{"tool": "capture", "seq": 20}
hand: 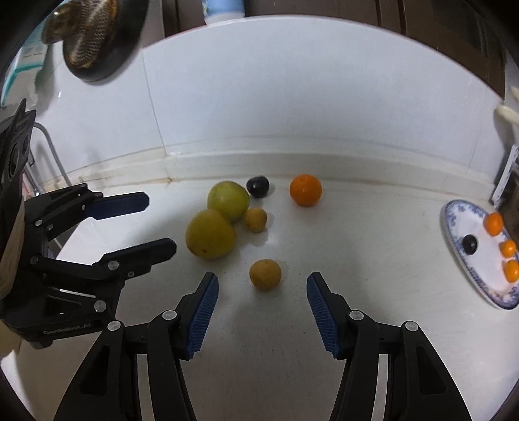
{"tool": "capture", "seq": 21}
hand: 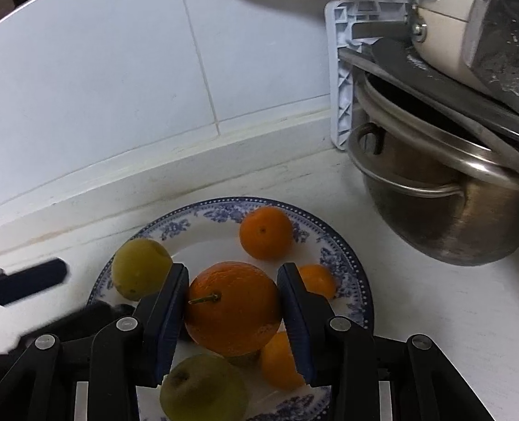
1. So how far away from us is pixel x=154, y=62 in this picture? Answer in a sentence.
I'd say 8.1 inches.
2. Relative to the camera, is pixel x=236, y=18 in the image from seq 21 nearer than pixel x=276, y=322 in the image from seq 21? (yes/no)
no
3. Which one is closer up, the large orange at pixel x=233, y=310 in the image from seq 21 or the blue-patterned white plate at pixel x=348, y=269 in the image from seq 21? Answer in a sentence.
The nearer one is the large orange.
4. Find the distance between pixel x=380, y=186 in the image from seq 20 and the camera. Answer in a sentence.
Pixel x=380, y=186 in the image from seq 20 sits about 10.5 inches away.
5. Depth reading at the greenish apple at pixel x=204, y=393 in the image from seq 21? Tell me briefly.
About 4.7 inches.
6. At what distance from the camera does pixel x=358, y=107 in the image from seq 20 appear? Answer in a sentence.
That's 8.5 inches.
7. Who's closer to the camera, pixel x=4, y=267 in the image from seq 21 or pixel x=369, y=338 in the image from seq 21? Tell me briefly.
Pixel x=369, y=338 in the image from seq 21, I think.
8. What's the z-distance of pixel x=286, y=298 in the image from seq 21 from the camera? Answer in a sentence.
It's roughly 4.1 inches from the lens.
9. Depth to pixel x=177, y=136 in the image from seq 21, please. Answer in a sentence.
It's roughly 10.3 inches from the lens.
